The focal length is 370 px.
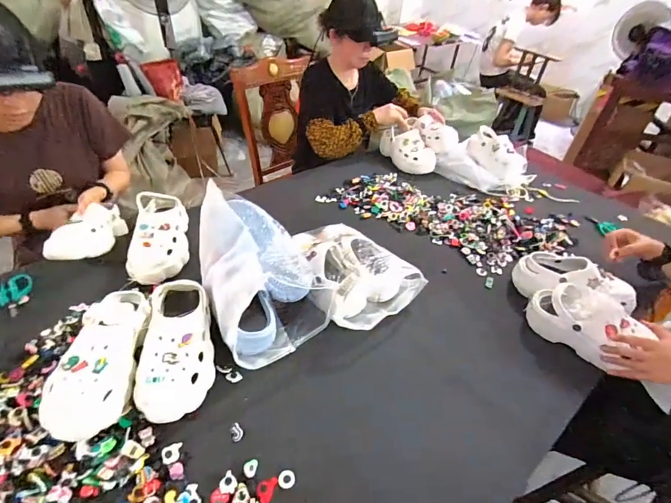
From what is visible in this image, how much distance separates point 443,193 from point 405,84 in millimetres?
1351

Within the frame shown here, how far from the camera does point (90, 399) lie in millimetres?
549

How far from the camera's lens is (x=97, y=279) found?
829 millimetres

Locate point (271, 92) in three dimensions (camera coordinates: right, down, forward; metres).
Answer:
(-0.287, -0.717, 1.666)

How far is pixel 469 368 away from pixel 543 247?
43.0 centimetres

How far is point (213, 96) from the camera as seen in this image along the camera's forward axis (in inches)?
91.88

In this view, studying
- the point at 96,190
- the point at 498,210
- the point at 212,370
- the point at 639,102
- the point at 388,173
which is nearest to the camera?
the point at 212,370

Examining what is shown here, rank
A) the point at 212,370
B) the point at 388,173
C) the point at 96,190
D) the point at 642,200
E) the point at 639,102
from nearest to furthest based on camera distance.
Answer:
the point at 212,370 < the point at 96,190 < the point at 388,173 < the point at 642,200 < the point at 639,102

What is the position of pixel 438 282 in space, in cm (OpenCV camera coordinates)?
(25.9, 7.9, 92.9)

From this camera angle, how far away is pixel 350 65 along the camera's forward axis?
1339 mm

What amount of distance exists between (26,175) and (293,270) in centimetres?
81.2

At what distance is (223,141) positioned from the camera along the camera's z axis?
8.793 ft

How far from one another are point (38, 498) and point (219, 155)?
7.167 ft

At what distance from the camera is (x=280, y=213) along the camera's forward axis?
1.117m

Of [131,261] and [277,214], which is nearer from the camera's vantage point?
[131,261]

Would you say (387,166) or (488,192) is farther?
(387,166)

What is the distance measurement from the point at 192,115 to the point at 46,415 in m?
1.933

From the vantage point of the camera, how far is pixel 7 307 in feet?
2.467

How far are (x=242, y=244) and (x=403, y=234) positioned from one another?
499mm

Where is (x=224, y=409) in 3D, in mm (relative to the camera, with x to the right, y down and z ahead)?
(-197, 279, 654)

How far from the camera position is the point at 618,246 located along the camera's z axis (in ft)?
2.821

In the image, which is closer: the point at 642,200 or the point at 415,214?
the point at 415,214

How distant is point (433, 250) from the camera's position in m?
1.014
